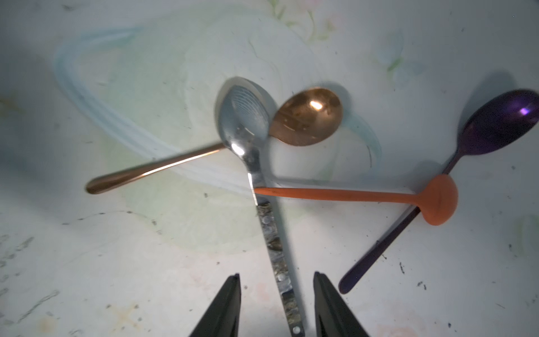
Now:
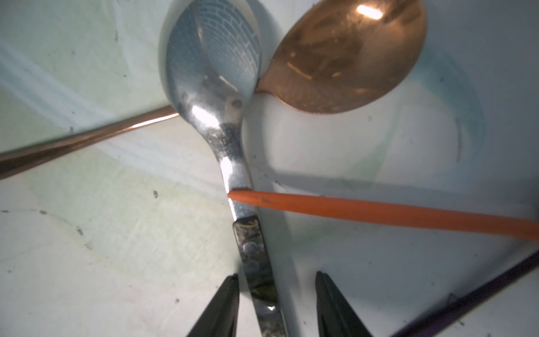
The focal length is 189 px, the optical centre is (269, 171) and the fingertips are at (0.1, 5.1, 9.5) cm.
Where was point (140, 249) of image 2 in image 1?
[194, 231]
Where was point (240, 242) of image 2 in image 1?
[261, 216]
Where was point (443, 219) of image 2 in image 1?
[365, 196]
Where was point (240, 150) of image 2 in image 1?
[259, 166]
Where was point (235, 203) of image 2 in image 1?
[257, 194]
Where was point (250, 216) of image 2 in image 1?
[265, 202]
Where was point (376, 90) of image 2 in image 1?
[325, 134]
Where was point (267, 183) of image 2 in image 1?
[273, 184]
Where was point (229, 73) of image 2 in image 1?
[251, 126]
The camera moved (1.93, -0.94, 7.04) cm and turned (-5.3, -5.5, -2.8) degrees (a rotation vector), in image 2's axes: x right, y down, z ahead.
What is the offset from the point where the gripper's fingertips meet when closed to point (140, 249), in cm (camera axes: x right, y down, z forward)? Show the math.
Same point in image 1: (194, 231)
Lens distortion: small
With the camera's turn undone = (194, 231) rotated by (5.3, 5.5, 2.8) degrees = (214, 208)
Disparity in x = 214 − 140 = 74 px
Pixels from centre = 214 − 269 = -55 px
Depth = (focal length × move right − pixels from centre × move ahead) ÷ disparity = (189 × 1.93 − (-55) × 7.04) ÷ 74 = (364.77 − (-387.2)) ÷ 74 = 751.97 ÷ 74 = 10.2 cm
Right of the camera ≈ -7.0 cm
Down from the camera ≈ 3.9 cm
Offset = (right, down, depth) − fingertips = (-7.0, 3.9, 10.2) − (0.1, 5.1, 9.5) = (-7.1, -1.2, 0.7) cm
If I closed now, would that point be between the fingertips? no
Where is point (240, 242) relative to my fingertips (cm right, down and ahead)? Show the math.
Same point in image 1: (261, 216)
Lens distortion: small
With the camera's turn undone = (261, 216) rotated by (5.3, 5.5, 2.8) degrees = (277, 198)
Disparity in y = 198 − 242 = -44 px
Pixels from centre = 198 − 171 = 27 px
Depth = (focal length × move down − pixels from centre × move ahead) ÷ disparity = (189 × (-0.94) − 27 × 7.04) ÷ (-44) = (-177.66 − 190.08) ÷ (-44) = -367.74 ÷ (-44) = 8.4 cm
Right of the camera ≈ -1.3 cm
Down from the camera ≈ 2.9 cm
Offset = (right, down, depth) − fingertips = (-1.3, 2.9, 8.4) − (0.1, 5.1, 9.5) = (-1.4, -2.2, -1.1) cm
If I closed now, would that point be between the fingertips? no
